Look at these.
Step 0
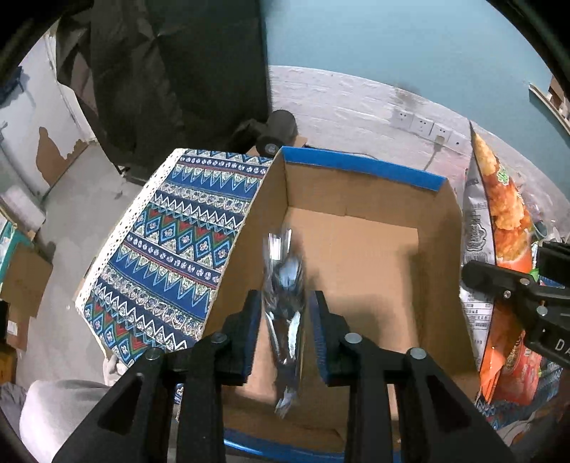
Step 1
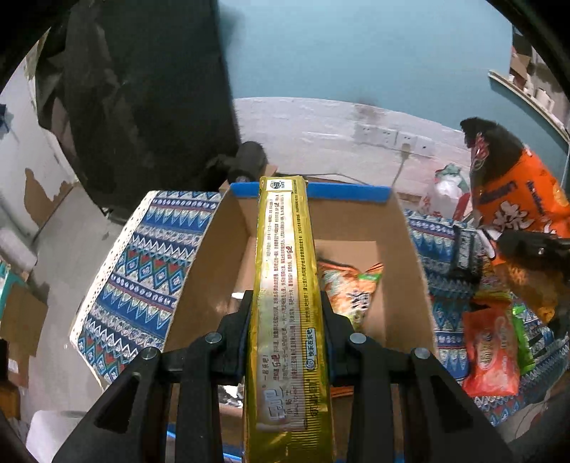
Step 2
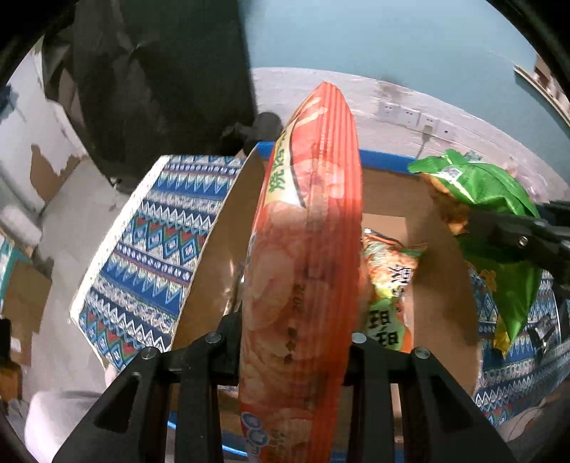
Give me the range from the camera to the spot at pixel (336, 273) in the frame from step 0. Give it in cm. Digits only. 28.1
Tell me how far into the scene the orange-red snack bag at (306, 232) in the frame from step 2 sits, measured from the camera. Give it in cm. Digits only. 6.5
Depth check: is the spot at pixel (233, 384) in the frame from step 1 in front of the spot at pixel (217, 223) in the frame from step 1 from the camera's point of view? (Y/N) Y
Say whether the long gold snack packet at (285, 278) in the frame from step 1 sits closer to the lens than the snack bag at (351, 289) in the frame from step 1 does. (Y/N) Y
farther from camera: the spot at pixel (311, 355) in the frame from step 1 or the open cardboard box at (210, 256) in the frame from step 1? open cardboard box at (210, 256) in the frame from step 1
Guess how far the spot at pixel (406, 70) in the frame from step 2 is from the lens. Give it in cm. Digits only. 48.9
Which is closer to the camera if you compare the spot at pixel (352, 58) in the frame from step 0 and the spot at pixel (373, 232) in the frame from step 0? spot at pixel (373, 232) in the frame from step 0
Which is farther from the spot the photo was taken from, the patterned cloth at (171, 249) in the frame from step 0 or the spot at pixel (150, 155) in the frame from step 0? spot at pixel (150, 155) in the frame from step 0
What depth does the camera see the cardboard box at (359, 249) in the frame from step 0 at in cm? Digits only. 29.8
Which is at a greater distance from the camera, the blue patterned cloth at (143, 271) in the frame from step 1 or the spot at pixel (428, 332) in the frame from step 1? blue patterned cloth at (143, 271) in the frame from step 1
